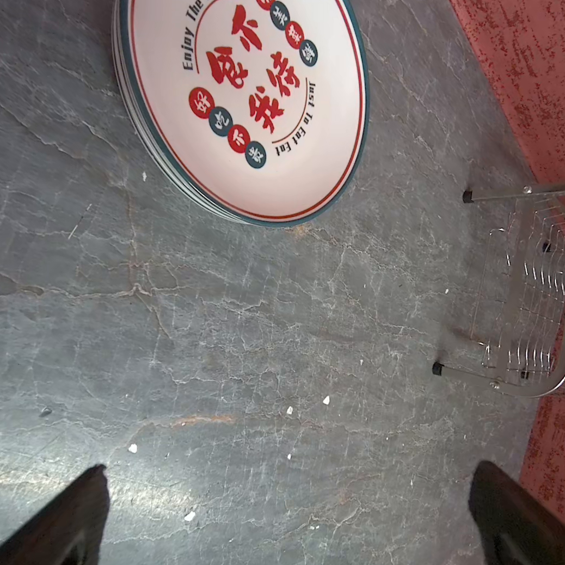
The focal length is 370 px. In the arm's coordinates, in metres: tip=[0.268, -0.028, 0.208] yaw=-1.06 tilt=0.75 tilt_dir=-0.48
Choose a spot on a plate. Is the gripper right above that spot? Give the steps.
Plate: pixel (237, 40)
Going straight down, the gripper lands at: (112, 333)
Error right in the image ≈ 0.081 m
Error up in the image ≈ 0.190 m
Image right, in the arm's axes = (cos(yaw), sin(yaw)) = (cos(-1.06), sin(-1.06)) = (0.489, -0.872)
Image up, in the arm's axes = (-sin(yaw), cos(yaw)) = (0.872, 0.489)
Move = error right * image right + error up * image up = 0.081 * (0.489, -0.872) + 0.190 * (0.872, 0.489) = (0.205, 0.022) m
New position = tip + move = (0.268, -0.028) + (0.205, 0.022) = (0.473, -0.006) m
Length of the move = sqrt(0.205^2 + 0.022^2) = 0.206 m
Lined up (within 0.02 m)? 0.206 >= 0.02, so no
